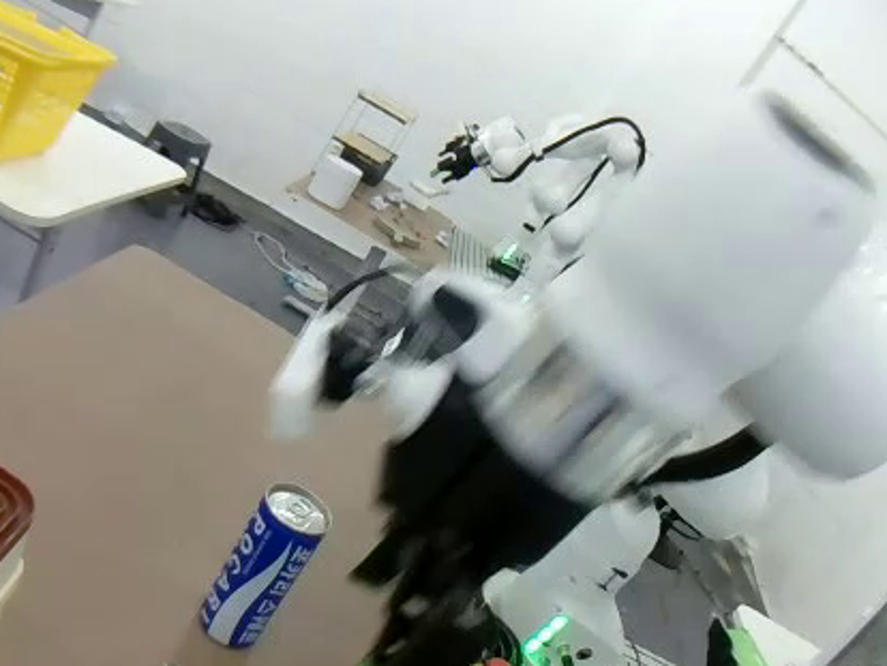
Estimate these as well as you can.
Operator: Would the NumPy slice img[:, :img.shape[1] // 2] include the blue can near (283, 534)?
Robot: Yes
Operator: If the camera wanted to lean toward the blue can near (283, 534), which way would it lean, right or left?
Robot: Left
